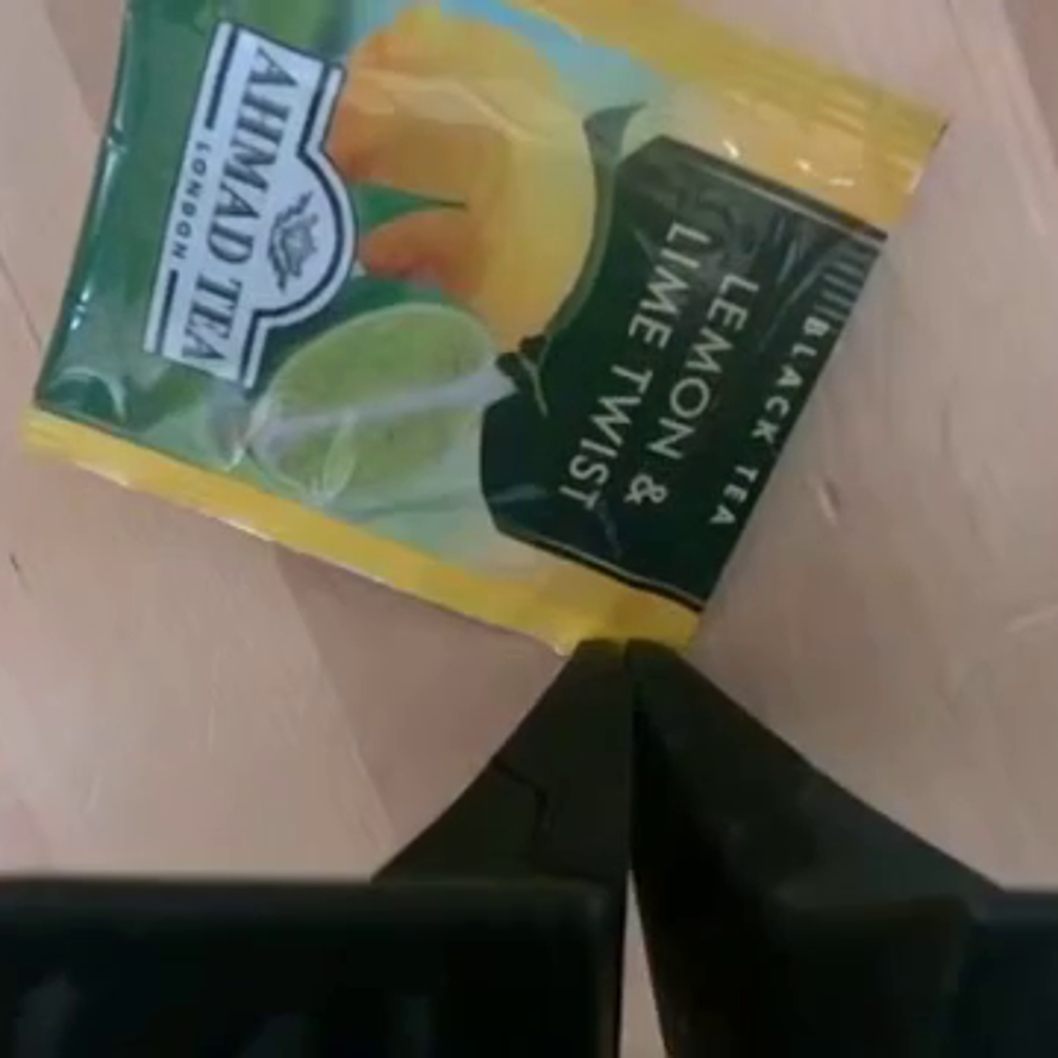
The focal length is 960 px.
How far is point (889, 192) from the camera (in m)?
0.09
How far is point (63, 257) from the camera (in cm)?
10.4
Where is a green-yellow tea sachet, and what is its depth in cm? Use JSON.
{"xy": [486, 224], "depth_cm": 8.9}
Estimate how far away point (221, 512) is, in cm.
10.1
